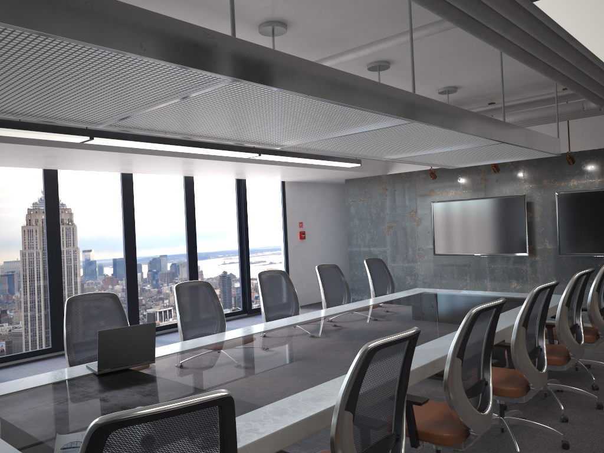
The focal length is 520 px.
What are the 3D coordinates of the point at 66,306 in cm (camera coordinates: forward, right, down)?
(392, -176, 60)

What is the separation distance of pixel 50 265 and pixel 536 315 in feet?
20.2

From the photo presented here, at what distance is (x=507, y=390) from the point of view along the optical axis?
11.5ft

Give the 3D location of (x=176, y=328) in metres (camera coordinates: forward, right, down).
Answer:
(8.58, -2.06, 1.68)

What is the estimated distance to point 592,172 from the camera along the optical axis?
24.9ft

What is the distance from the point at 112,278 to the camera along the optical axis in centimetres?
785

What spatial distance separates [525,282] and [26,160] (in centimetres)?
729

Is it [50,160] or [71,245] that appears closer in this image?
[50,160]

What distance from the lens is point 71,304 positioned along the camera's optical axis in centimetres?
394

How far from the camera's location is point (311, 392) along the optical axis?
2682 mm

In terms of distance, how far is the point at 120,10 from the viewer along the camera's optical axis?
6.50 feet

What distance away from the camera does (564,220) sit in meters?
7.74

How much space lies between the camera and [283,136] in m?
4.07

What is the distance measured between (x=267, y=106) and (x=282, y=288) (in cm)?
281

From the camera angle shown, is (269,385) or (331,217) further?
(331,217)

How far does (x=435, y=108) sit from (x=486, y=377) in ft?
6.26

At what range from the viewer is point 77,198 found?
7.49 metres

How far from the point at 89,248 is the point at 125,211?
793 millimetres

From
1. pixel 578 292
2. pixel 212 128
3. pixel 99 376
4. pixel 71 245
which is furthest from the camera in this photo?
pixel 71 245

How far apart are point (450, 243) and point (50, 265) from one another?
20.5 ft

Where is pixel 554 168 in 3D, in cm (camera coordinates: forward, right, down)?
(792, 383, -87)

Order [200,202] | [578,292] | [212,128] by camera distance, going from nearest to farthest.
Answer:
[212,128], [578,292], [200,202]

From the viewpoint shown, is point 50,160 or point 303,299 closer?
point 50,160
